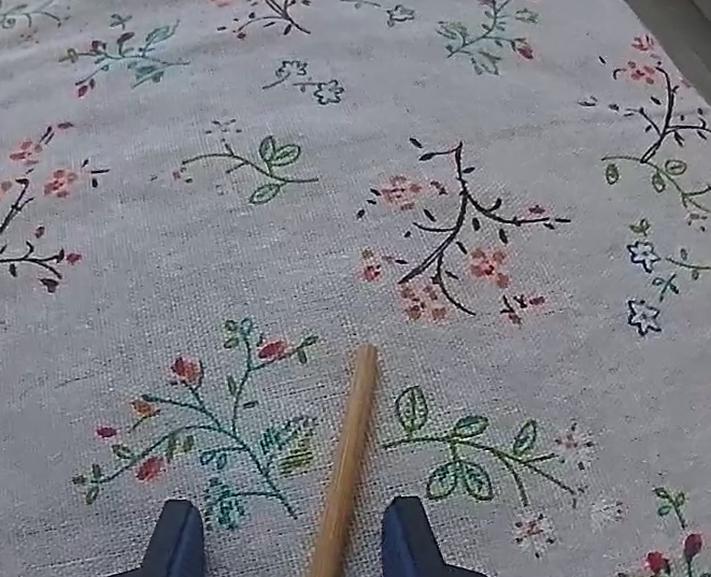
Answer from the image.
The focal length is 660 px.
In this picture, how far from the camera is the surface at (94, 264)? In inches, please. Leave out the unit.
6.0
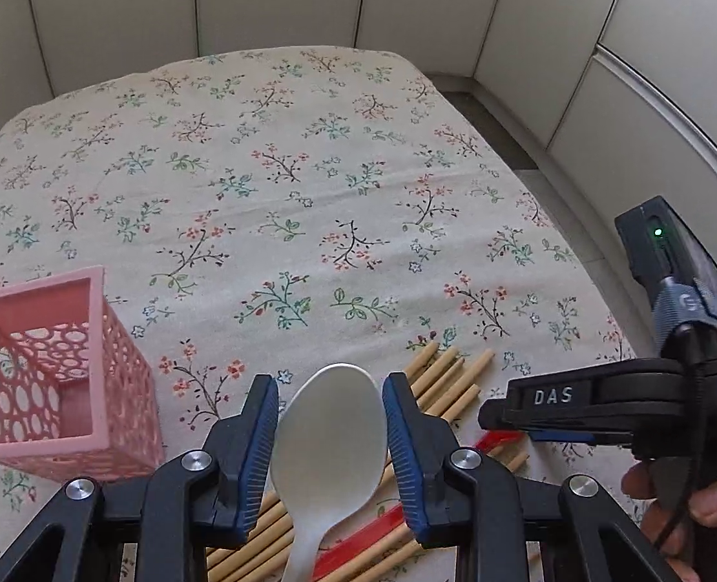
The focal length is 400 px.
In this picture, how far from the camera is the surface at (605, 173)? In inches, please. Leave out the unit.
29.5
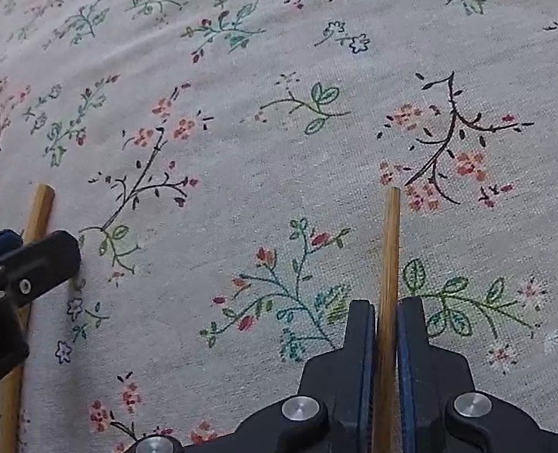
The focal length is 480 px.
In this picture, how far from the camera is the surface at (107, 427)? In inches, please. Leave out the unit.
6.2
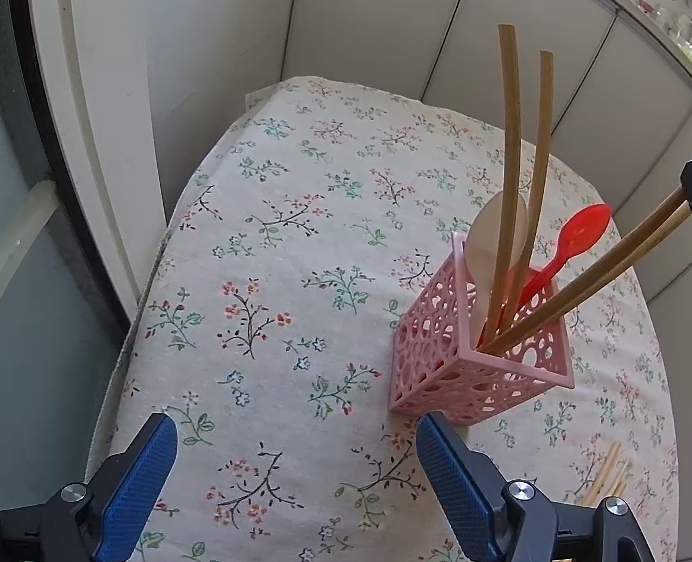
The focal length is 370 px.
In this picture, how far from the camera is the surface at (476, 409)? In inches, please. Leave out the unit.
8.4
